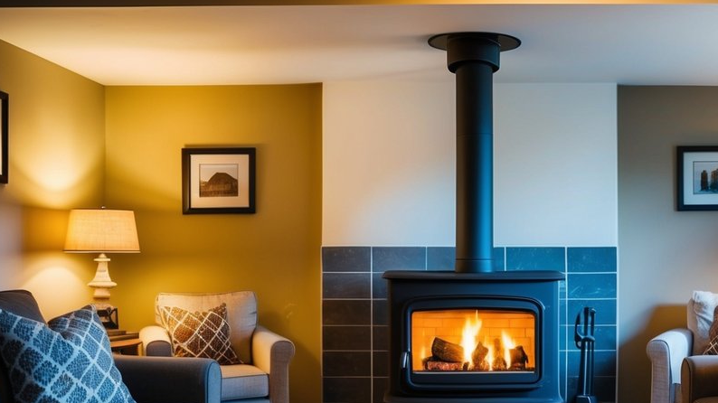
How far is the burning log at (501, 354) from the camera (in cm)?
403.5
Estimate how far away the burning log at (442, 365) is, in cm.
397.5
